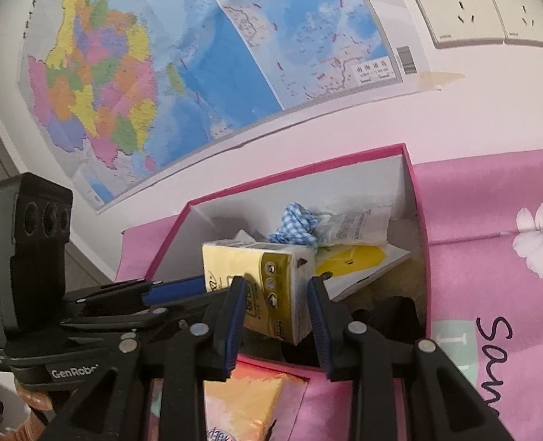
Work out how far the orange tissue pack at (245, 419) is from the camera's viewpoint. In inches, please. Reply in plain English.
Seen from the camera, the orange tissue pack at (245, 419) lies at a depth of 4.8 in.
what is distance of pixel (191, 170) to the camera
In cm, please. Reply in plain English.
The depth of pixel (191, 170) is 36.9 cm.
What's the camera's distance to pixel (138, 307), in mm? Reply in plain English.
In this image, the depth of pixel (138, 307) is roughly 150 mm.
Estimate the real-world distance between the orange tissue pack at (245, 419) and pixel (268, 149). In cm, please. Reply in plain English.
The orange tissue pack at (245, 419) and pixel (268, 149) sit about 28.4 cm from each other.
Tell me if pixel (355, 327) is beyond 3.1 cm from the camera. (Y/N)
Y
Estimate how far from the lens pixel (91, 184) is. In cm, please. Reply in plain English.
The depth of pixel (91, 184) is 55.7 cm.
